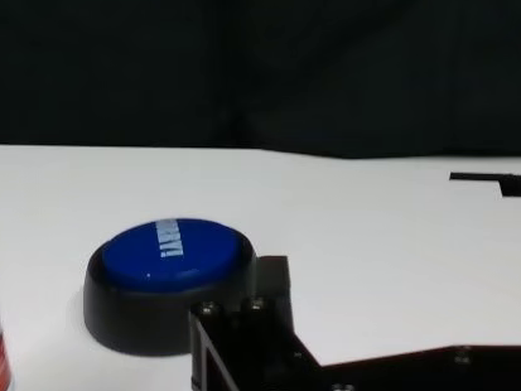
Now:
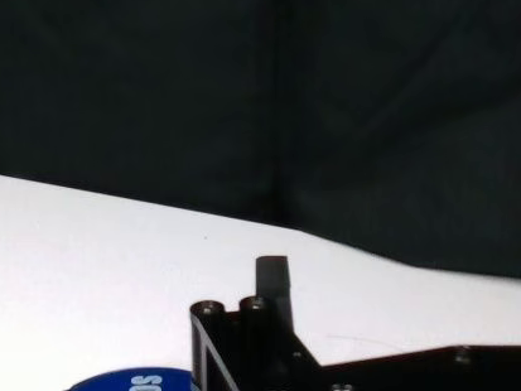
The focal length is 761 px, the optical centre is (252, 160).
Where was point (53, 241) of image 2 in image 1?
[62, 181]
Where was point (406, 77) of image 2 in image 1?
[323, 9]
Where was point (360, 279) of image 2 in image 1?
[310, 171]
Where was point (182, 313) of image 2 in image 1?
[177, 209]
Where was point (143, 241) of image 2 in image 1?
[134, 172]
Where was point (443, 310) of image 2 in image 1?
[375, 181]
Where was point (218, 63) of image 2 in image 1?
[174, 22]
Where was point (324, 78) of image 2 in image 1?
[260, 21]
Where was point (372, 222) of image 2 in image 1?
[314, 130]
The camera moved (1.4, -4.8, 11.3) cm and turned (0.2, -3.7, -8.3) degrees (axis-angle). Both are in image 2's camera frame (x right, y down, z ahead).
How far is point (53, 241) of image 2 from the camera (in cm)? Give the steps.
Same point in image 1: (62, 181)
Lens distortion: small
Without the rotation = (62, 181) rotated by (-0.2, 3.7, 8.3) degrees = (112, 160)
Shift in y = 160 − 241 = -81 px
Pixels from centre = 160 − 160 = 0 px
Depth = (focal length × move down − pixels from centre × move ahead) ÷ shift = (761 × (-4.8) − 0 × 11.3) ÷ (-81) = (-3652.8 − 0) ÷ (-81) = -3652.8 ÷ (-81) = 45.1 cm
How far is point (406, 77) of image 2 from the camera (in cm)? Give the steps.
Same point in image 1: (323, 9)
Lens distortion: small
Without the rotation = (323, 9) rotated by (-0.2, 3.7, 8.3) degrees = (394, 26)
Shift in y = 26 − 77 = -51 px
Pixels from centre = 26 − 160 = -134 px
Depth = (focal length × move down − pixels from centre × move ahead) ÷ shift = (761 × (-4.8) − (-134) × 11.3) ÷ (-51) = (-3652.8 − (-1514.2)) ÷ (-51) = -2138.6 ÷ (-51) = 41.9 cm
